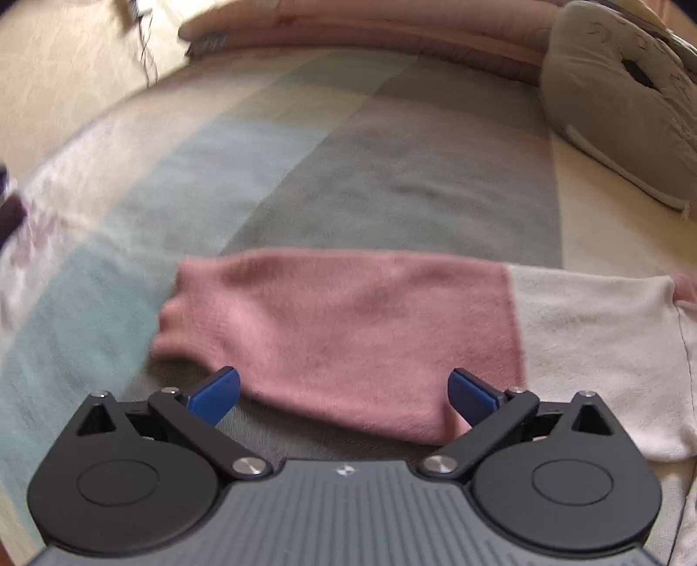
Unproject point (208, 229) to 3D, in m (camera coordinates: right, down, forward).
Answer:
(-0.105, -0.049, 0.229)

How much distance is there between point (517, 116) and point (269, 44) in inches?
23.42

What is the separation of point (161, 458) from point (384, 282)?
154 mm

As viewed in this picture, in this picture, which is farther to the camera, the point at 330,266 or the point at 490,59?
the point at 490,59

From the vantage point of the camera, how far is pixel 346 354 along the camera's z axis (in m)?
0.17

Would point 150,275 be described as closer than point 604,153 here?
Yes

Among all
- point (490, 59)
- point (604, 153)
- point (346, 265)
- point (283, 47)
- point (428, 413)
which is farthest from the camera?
point (283, 47)

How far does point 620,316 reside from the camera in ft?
0.53

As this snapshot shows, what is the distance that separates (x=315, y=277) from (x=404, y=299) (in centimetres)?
5.6

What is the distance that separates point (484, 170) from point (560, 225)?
0.09m

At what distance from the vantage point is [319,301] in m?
0.19

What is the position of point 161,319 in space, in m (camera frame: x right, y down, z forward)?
(-0.115, 0.016, 0.179)

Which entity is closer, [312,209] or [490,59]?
[312,209]

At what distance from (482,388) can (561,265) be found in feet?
0.48

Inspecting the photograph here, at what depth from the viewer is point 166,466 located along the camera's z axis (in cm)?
5.3

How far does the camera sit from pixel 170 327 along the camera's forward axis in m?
0.18

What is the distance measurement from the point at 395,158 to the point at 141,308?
24.1 centimetres

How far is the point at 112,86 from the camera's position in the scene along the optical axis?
85.5 cm

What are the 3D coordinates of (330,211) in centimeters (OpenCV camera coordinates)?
(-1.1, -6.0, 23.2)

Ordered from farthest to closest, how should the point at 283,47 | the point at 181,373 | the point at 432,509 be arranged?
1. the point at 283,47
2. the point at 181,373
3. the point at 432,509

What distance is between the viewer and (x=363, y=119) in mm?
319

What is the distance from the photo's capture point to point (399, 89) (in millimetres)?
376

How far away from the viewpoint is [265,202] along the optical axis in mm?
243
